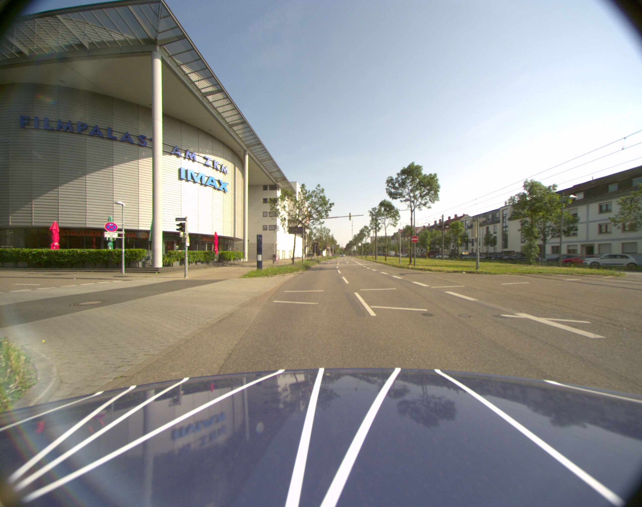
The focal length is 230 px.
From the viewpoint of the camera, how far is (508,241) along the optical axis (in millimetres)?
52243

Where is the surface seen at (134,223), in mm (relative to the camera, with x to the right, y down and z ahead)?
(-18712, -3235, 22484)

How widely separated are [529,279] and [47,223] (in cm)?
3869

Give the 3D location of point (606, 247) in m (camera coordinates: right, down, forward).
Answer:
(41.58, -1.24, 32.96)

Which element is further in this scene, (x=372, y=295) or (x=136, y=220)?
(x=136, y=220)

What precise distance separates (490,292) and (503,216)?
57781 millimetres

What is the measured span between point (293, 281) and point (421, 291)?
7061 mm

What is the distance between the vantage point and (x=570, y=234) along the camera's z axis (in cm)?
3121

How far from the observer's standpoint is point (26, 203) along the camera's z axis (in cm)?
1984

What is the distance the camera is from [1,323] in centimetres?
508

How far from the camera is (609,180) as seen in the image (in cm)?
3646

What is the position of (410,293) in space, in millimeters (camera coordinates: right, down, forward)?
(4267, 1809, 10936)

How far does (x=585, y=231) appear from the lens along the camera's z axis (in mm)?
35803

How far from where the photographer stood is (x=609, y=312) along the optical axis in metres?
6.55

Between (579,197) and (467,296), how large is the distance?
47667 millimetres

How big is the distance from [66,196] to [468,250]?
275 feet

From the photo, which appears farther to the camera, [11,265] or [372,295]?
[11,265]

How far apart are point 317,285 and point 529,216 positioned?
887 inches

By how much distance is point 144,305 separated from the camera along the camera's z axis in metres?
7.03

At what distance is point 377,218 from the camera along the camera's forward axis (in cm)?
3424

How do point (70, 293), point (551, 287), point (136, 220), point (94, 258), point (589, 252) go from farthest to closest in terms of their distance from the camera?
1. point (589, 252)
2. point (136, 220)
3. point (94, 258)
4. point (551, 287)
5. point (70, 293)

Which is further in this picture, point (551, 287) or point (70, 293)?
point (551, 287)

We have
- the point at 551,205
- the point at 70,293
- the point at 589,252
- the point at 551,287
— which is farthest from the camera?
the point at 589,252
